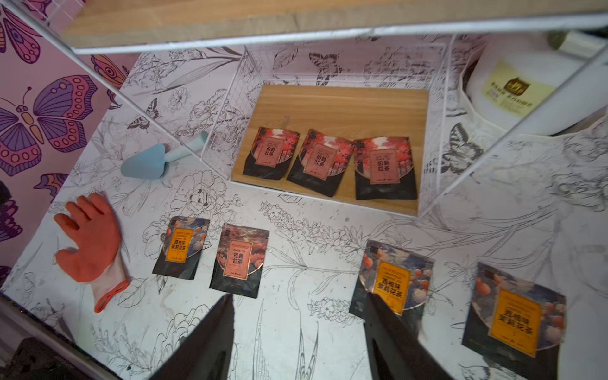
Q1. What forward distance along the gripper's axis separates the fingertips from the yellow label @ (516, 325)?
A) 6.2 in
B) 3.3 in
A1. B

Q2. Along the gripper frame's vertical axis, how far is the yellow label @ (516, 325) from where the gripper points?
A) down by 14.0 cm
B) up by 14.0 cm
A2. A

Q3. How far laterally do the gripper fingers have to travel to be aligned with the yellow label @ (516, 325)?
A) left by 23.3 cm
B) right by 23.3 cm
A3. B

